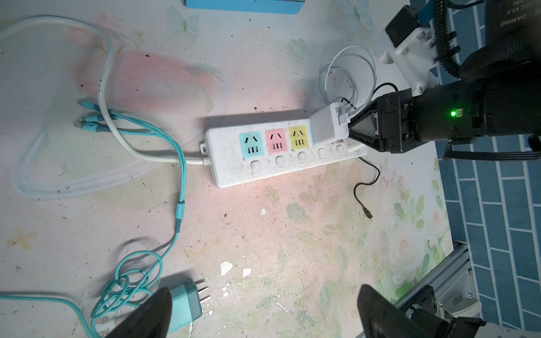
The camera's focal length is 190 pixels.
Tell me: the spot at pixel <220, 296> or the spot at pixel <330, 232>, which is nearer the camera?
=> Pretty sure it's the spot at pixel <220, 296>.
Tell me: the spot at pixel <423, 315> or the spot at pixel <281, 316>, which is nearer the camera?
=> Pretty sure it's the spot at pixel <281, 316>.
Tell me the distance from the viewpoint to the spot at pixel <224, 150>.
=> I'd say 25.7 centimetres.
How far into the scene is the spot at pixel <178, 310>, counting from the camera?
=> I'd estimate 23.5 centimetres.
